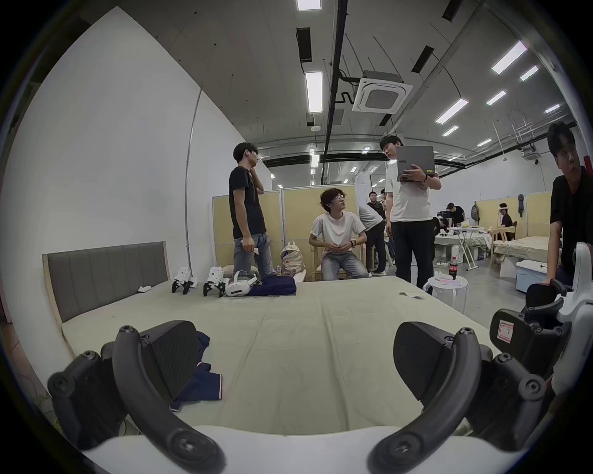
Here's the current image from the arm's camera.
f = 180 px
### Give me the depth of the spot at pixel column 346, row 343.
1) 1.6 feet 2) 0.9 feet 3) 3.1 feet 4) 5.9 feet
1

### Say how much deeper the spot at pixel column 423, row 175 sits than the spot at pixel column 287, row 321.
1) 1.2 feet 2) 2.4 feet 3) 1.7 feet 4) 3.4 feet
1

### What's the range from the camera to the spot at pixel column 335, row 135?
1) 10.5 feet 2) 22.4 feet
2

